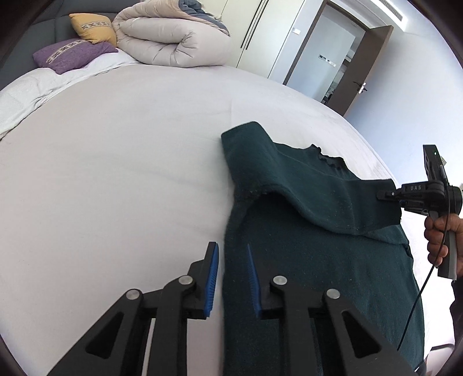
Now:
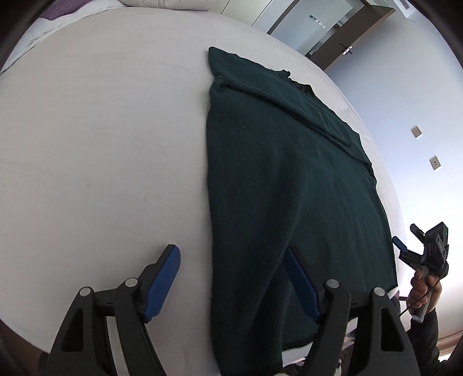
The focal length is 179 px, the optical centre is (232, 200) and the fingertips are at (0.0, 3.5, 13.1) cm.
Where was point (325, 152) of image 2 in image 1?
[363, 264]
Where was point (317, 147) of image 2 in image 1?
[355, 264]
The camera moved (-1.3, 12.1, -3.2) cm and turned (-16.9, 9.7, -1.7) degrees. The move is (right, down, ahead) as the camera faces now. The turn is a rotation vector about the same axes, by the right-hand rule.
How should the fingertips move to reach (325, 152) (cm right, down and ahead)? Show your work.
In image 1: (363, 264)
Lens distortion: too large to triangulate
Depth ~ 28.4 cm
Right of the camera ~ 16.9 cm
Down from the camera ~ -8.7 cm
From the fingertips = (right, down, depth) - fingertips = (16.9, -8.7, 28.4) - (0.0, 3.5, 13.1) = (16.9, -12.2, 15.3) cm
Between the fingers? no
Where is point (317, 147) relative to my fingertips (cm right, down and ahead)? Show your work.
In image 1: (355, 264)
Lens distortion: too large to triangulate
Depth ~ 27.5 cm
Right of the camera ~ 14.8 cm
Down from the camera ~ -9.3 cm
From the fingertips = (right, down, depth) - fingertips = (14.8, -9.3, 27.5) - (0.0, 3.5, 13.1) = (14.8, -12.8, 14.4) cm
Between the fingers? no
